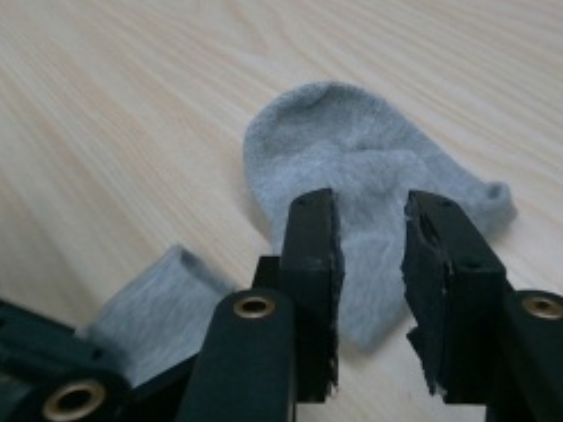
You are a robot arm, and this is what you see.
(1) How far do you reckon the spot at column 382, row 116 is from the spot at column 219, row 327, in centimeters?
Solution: 15.4
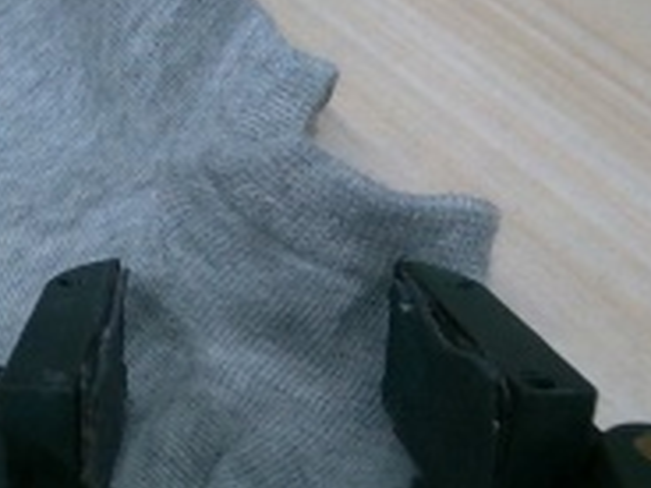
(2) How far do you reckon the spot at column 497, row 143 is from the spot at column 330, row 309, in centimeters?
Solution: 6.3
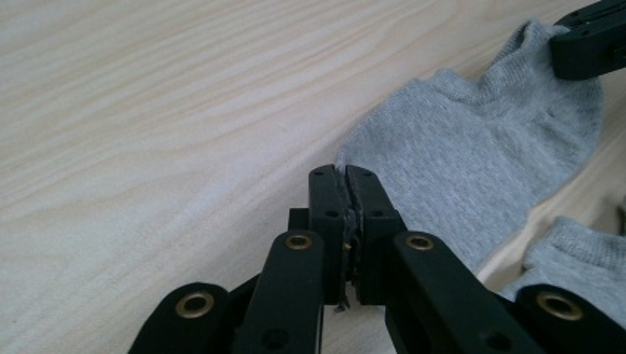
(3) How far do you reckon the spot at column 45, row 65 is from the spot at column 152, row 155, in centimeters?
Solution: 7.4
